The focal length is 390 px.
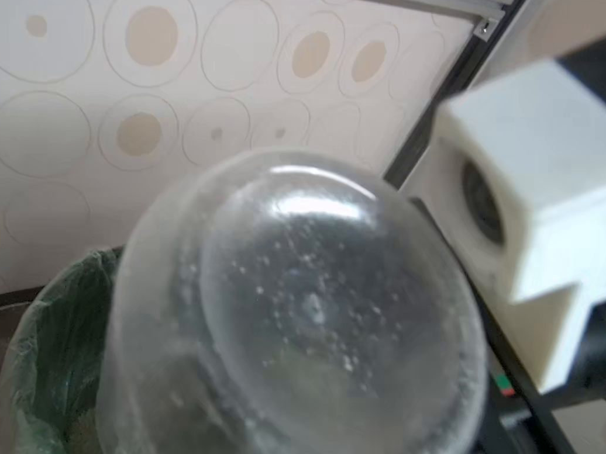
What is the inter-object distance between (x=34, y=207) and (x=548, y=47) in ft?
2.509

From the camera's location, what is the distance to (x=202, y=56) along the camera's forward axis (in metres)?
0.467

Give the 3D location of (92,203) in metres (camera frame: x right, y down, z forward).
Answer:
(-0.287, -0.031, 0.495)

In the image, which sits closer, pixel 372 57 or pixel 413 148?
pixel 372 57

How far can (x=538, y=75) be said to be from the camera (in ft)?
0.273

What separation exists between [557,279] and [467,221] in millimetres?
19

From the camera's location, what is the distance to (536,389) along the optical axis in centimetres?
12.8

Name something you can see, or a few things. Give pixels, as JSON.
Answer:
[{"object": "jar", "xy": [293, 360]}, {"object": "green bin liner", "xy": [51, 348]}]

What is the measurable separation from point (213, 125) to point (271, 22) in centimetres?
13.8

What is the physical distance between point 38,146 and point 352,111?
18.82 inches

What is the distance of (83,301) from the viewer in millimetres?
272

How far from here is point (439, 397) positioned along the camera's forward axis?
0.222ft

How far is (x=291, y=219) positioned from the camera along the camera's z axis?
0.072 metres

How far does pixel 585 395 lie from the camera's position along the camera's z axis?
158 millimetres

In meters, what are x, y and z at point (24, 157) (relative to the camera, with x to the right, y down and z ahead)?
(-0.316, -0.075, 0.402)

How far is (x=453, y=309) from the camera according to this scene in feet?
0.256

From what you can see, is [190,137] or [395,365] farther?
[190,137]

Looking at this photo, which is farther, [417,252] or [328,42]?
[328,42]
